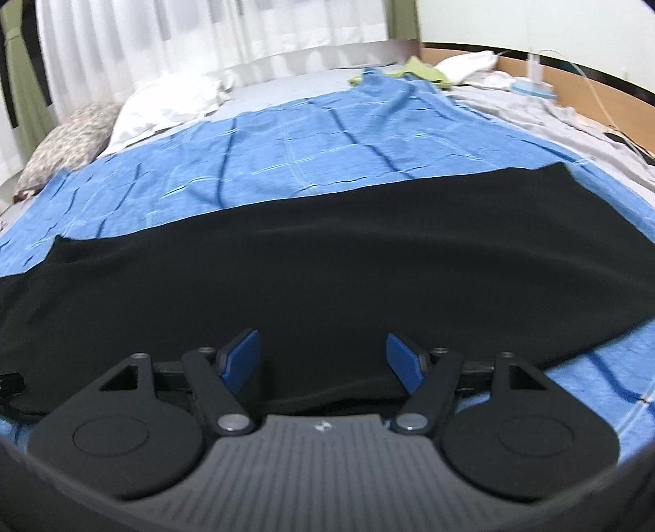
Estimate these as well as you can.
Of the two, the spot at (x=467, y=150) and the spot at (x=80, y=121), the one nearest the camera is the spot at (x=467, y=150).
Straight-line distance, the spot at (x=78, y=131) to the spot at (x=419, y=281): 1393 millimetres.
The estimated depth of the spot at (x=78, y=131) from the camera is 878 millimetres.
